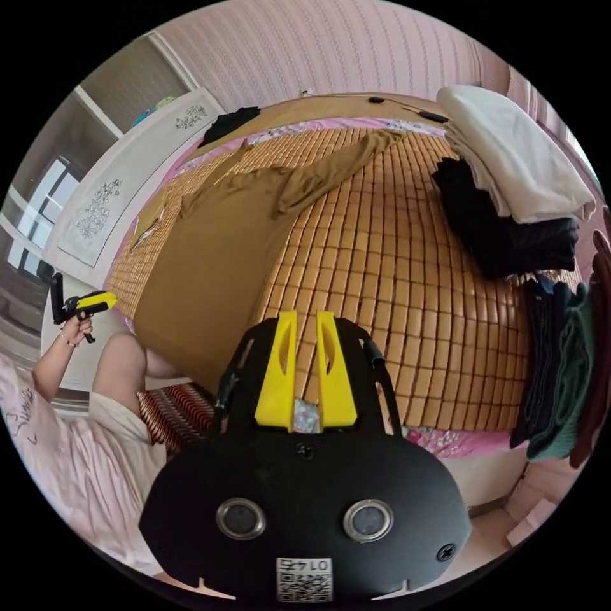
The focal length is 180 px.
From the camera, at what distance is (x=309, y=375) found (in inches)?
10.82

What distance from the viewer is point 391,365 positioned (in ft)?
0.81
